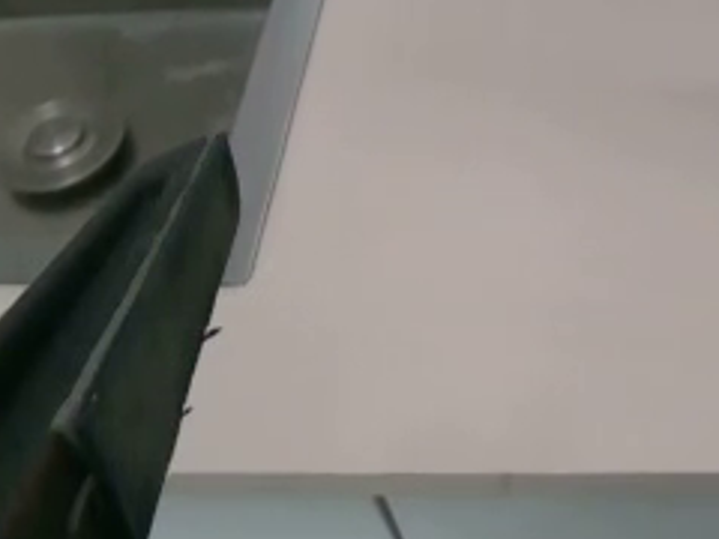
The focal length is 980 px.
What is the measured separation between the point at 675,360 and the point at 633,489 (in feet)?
0.140

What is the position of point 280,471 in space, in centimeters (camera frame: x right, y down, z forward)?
(-2.3, 6.1, 31.0)

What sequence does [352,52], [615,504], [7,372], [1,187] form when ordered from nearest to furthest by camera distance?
[7,372] → [615,504] → [352,52] → [1,187]

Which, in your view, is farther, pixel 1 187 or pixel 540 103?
pixel 1 187

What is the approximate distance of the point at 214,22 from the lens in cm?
66.9

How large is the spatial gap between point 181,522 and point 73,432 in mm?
308

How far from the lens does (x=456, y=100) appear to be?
379 millimetres

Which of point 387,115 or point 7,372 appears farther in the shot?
point 387,115

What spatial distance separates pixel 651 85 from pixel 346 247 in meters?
0.135

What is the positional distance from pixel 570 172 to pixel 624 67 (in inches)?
2.29

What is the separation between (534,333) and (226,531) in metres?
0.145

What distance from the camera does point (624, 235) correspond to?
0.330 m

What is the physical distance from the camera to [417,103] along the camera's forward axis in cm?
38.1

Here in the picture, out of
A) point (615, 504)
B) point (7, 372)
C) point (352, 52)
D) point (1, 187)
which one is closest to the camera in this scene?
point (7, 372)

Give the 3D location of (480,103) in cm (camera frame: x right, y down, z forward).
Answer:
(4.7, -6.5, 37.6)

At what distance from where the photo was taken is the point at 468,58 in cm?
39.1

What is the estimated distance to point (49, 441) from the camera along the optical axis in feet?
0.285

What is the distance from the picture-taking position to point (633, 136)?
354 millimetres

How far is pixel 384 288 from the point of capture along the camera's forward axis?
336mm

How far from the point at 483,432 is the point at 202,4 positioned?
1.494 feet

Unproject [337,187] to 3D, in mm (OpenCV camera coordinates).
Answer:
(-7, -31, 364)

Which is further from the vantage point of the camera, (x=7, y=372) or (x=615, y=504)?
(x=615, y=504)

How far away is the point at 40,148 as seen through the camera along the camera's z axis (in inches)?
24.63
